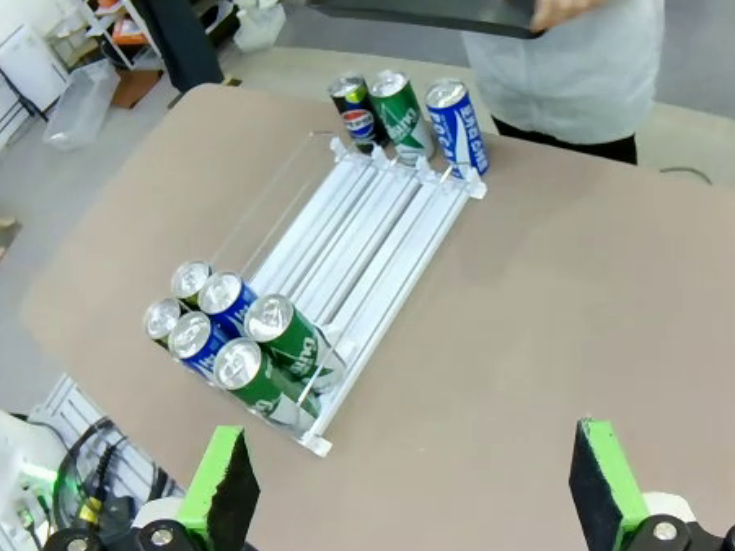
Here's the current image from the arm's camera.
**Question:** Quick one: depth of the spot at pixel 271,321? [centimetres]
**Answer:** 55.2 centimetres

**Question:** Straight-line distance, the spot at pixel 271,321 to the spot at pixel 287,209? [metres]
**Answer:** 0.320 metres

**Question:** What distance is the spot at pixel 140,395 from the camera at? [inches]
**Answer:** 29.9 inches

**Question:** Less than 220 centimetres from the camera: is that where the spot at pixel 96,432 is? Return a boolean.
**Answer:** true

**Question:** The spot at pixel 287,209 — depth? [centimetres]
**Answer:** 84.1 centimetres

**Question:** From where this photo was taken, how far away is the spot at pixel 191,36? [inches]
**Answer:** 98.4 inches

